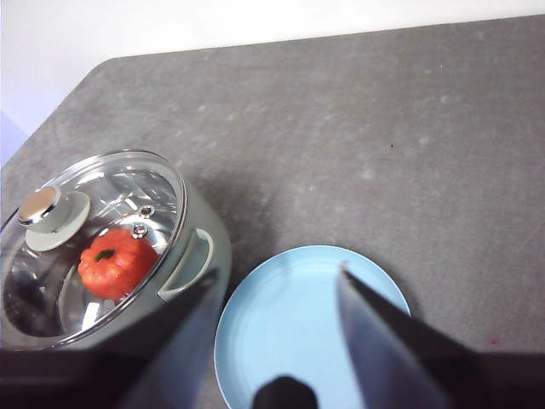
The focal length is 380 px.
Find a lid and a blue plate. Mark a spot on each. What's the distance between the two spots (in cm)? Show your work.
Lid: at (120, 200), depth ≈ 49.0 cm
Blue plate: at (278, 328), depth ≈ 41.4 cm
Offset in the image plane ≈ 24.4 cm
Depth offset = 49.0 - 41.4 = 7.6 cm
Total distance = √(offset in the image plane² + depth offset²) = √(24.4² + 7.6²) = 25.6 cm
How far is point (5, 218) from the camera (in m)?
0.699
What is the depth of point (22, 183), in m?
0.752
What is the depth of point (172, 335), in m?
0.084
